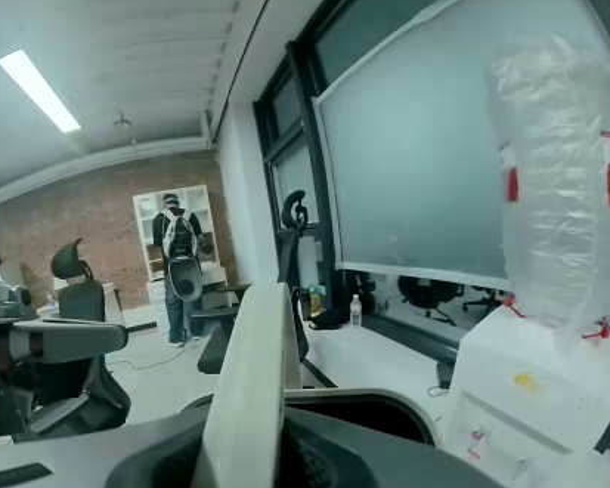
[request] How far from the spot at pixel x=191, y=272 is the white handle at pixel x=253, y=400?
A) 7 feet
B) 18 feet
C) 11 feet
[reply] A)
[request] How far from the spot at pixel x=52, y=284 is the spot at pixel x=263, y=259?
A) 20 feet
B) 10 feet
C) 37 feet
[reply] B)
[request] How far from the spot at pixel x=169, y=92 is the spot at pixel x=142, y=169?
A) 10 feet
B) 4 feet
C) 16 feet
D) 6 feet
[reply] B)
[request] How far from the spot at pixel x=424, y=145 is the spot at pixel x=73, y=376?
A) 8 feet
B) 5 feet
[reply] B)
[request] How much more distant than the white handle at pixel x=253, y=400 is the spot at pixel x=191, y=272?
A) 4 feet
B) 1 foot
C) 6 feet
D) 2 feet
[reply] C)
[request] Estimate how far from the lens the spot at pixel x=169, y=92 is.
A) 11 feet
B) 7 feet
[reply] B)
